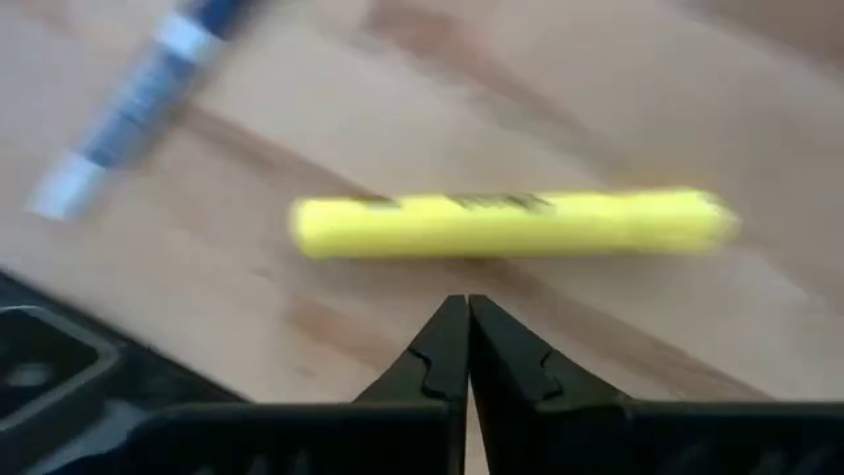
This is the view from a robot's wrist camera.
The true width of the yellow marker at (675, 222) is 1.8 centimeters.
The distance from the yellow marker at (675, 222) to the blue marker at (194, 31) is 15.9 centimeters.
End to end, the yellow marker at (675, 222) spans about 13.4 centimeters.
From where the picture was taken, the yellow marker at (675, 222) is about 11.5 centimeters away.
